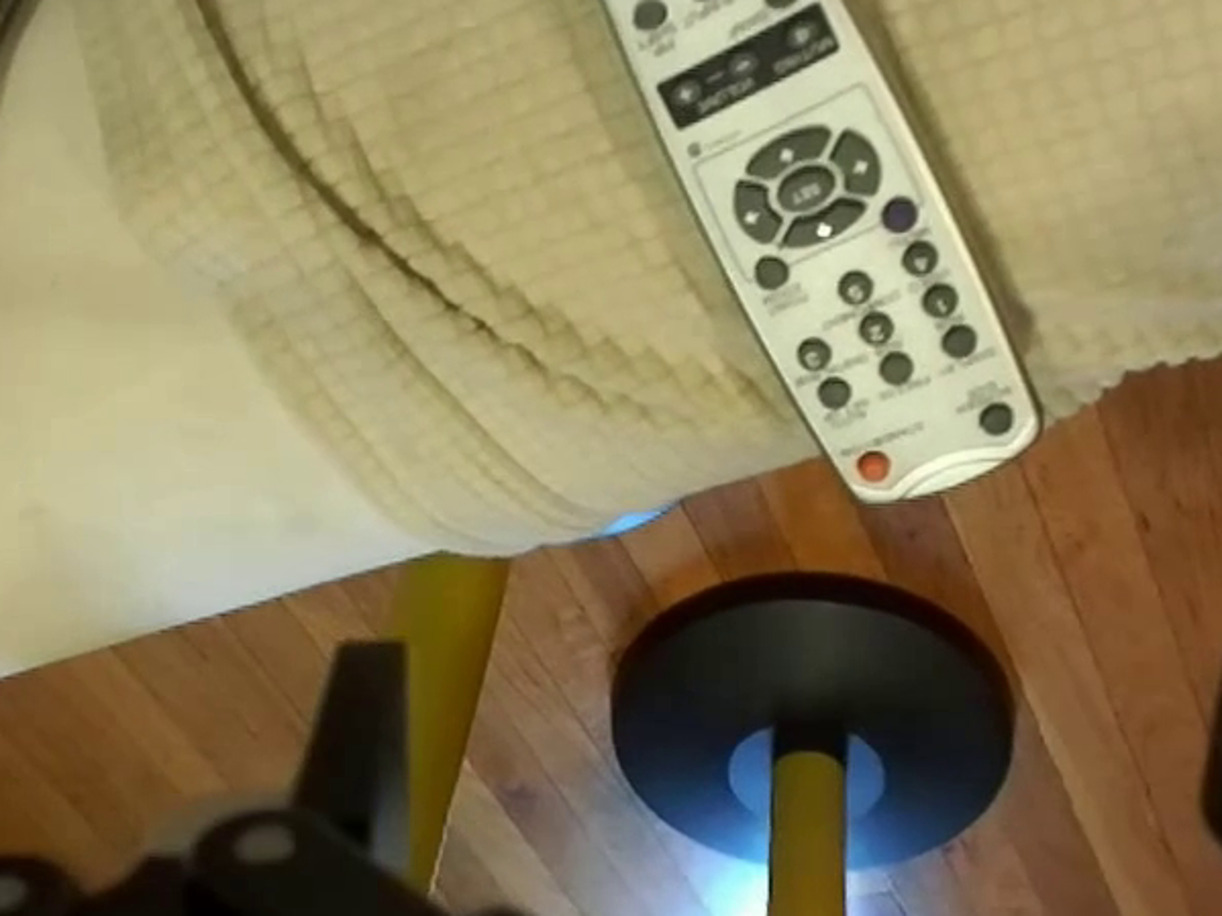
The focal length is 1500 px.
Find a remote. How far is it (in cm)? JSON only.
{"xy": [810, 188], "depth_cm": 29.6}
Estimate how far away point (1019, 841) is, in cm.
135.0
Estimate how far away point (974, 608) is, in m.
1.19
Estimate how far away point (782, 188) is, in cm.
29.8
